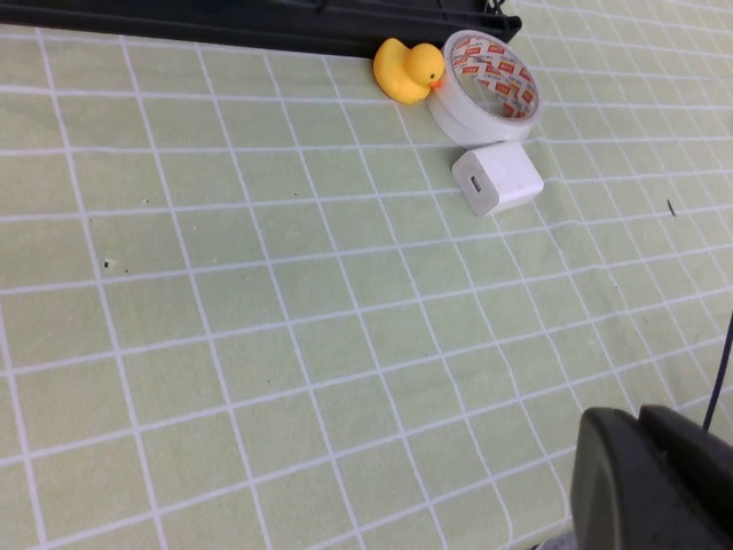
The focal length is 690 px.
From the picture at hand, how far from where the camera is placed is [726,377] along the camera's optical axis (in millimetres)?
559

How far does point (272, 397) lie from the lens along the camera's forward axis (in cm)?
37.3

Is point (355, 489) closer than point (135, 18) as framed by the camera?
Yes

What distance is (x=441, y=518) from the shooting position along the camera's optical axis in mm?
386

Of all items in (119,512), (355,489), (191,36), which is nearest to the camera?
(119,512)

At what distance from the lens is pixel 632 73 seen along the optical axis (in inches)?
28.33

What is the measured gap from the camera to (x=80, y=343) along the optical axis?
0.340 meters

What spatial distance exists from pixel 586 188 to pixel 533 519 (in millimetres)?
296

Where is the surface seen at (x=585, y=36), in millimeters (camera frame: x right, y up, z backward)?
(228, 254, -711)

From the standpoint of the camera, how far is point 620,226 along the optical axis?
584mm

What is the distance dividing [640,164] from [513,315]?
26.0 centimetres

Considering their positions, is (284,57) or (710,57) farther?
(710,57)

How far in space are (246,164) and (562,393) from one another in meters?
0.259

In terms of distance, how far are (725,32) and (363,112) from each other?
62.9cm

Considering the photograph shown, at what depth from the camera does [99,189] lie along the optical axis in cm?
38.2

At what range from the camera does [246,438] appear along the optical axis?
0.356 metres

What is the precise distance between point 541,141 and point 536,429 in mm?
263

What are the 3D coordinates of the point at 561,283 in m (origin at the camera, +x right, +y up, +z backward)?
(0.150, 0.001, -0.520)

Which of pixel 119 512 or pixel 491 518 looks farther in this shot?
pixel 491 518

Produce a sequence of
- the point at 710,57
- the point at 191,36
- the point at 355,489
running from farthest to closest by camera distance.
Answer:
1. the point at 710,57
2. the point at 191,36
3. the point at 355,489

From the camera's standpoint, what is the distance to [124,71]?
0.425 m

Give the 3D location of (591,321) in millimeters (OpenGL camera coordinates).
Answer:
(170, -27, -515)

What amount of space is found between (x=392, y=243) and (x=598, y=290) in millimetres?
180
